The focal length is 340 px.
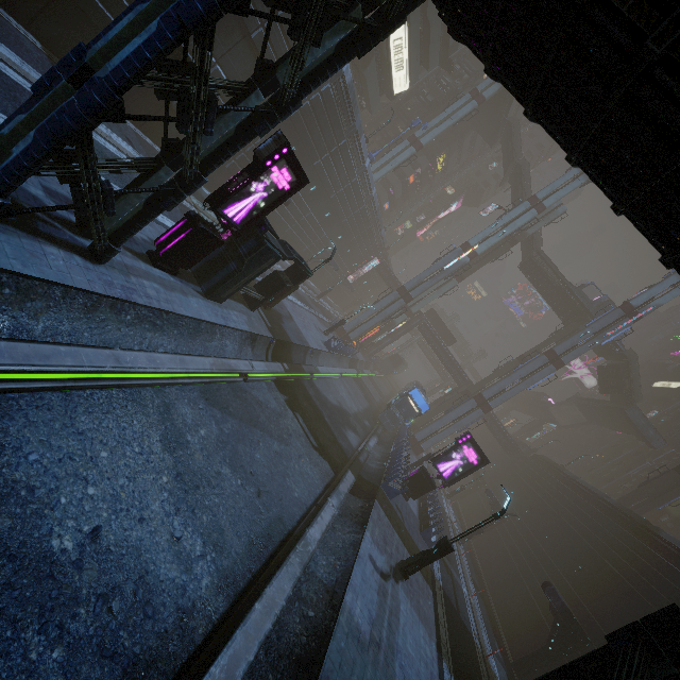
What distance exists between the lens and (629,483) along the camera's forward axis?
4788 cm

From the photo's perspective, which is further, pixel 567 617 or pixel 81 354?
pixel 567 617

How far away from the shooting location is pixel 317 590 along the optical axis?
10062mm

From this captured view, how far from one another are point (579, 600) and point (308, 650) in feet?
83.2

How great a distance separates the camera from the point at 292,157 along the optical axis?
1095 cm

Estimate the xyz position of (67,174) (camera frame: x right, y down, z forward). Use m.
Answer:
(-6.21, -3.77, 7.75)

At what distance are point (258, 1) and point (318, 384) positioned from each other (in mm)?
22519

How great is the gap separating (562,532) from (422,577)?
22449 mm

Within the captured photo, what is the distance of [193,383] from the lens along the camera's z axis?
11438 millimetres

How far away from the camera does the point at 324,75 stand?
806 centimetres

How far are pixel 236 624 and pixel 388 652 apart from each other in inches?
235

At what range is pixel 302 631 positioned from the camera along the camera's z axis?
848 centimetres

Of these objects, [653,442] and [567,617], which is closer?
[567,617]

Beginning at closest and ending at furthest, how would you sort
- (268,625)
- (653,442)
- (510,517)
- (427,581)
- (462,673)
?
(268,625)
(462,673)
(427,581)
(510,517)
(653,442)

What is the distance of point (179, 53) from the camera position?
51.0ft

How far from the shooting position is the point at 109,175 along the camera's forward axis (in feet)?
42.4

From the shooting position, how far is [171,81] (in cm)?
731

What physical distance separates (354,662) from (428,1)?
53143 millimetres

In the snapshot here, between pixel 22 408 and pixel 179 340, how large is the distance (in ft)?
18.0

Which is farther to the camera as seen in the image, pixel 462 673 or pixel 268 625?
pixel 462 673

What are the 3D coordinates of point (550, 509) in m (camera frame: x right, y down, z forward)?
(21.59, 17.35, 34.81)

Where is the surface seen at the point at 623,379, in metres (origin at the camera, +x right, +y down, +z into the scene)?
(38.80, 5.46, 46.59)

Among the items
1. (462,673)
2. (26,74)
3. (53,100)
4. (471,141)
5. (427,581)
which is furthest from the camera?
(471,141)
